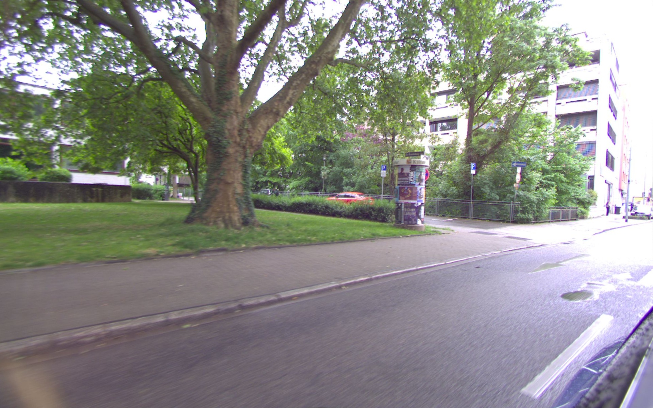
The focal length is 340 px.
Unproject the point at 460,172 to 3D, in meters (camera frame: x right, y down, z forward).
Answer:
(8.94, -1.70, 21.83)

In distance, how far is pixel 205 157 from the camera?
381 inches

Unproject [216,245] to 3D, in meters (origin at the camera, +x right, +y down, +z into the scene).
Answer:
(-2.39, 0.99, 7.65)

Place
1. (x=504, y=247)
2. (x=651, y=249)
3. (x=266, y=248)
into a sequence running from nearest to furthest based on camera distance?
(x=266, y=248), (x=504, y=247), (x=651, y=249)

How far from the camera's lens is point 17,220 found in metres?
10.7

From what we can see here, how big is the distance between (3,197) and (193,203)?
17.5 meters

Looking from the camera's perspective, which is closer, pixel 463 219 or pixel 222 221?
pixel 222 221

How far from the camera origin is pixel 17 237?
7571 millimetres

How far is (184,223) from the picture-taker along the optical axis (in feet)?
31.1

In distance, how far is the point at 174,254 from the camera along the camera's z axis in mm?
6909

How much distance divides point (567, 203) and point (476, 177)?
8.61 m

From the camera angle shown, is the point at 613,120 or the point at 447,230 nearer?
the point at 447,230

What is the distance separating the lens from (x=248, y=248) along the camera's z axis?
799 cm

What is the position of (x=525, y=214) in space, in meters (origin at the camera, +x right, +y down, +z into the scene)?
(11.70, 0.79, 19.44)

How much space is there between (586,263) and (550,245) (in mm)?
4244

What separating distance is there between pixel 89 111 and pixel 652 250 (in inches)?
821

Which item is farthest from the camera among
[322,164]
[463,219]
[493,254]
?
[322,164]

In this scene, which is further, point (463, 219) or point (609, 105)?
point (609, 105)

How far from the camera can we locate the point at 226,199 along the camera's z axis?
31.5 ft

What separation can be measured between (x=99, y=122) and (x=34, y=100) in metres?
2.25

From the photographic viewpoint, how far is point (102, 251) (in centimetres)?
660

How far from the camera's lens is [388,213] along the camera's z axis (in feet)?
58.1

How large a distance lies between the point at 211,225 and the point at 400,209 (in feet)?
25.4
